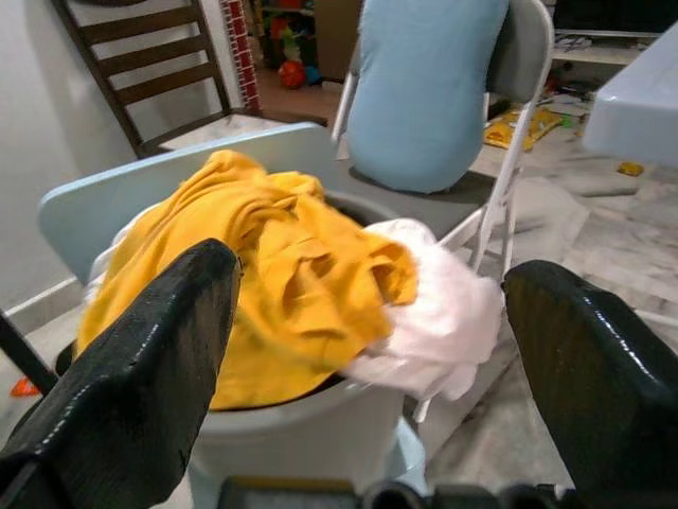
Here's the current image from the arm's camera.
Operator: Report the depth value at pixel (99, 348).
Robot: 0.063 m
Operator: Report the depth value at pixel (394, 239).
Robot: 0.437 m
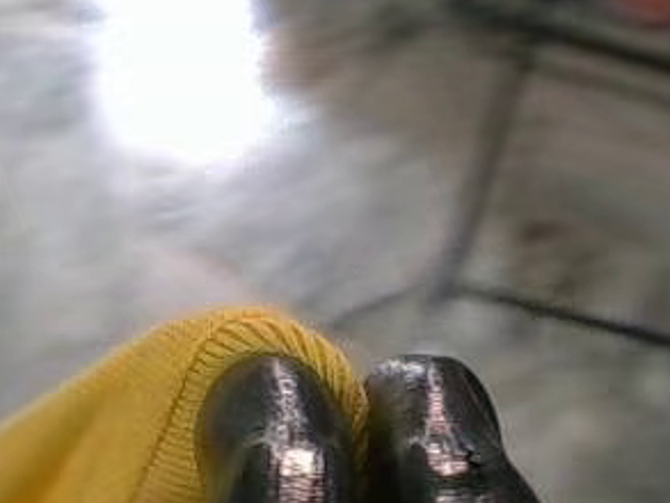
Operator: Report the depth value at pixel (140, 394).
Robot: 0.100 m
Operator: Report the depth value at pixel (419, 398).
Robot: 0.085 m
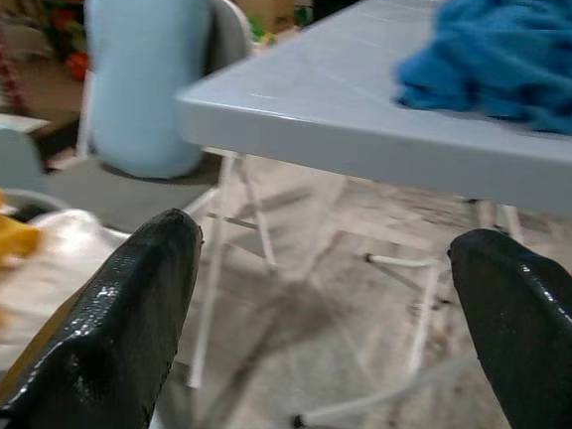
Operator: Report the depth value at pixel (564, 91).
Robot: 0.268 m
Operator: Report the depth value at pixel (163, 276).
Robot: 0.074 m
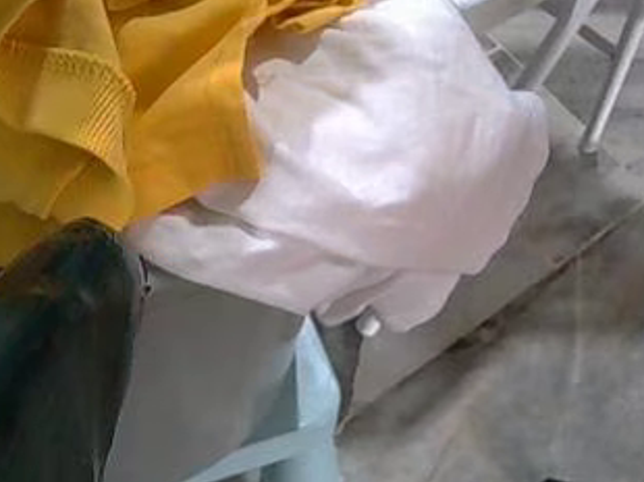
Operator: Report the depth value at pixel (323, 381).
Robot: 0.587 m
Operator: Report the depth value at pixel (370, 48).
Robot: 0.305 m
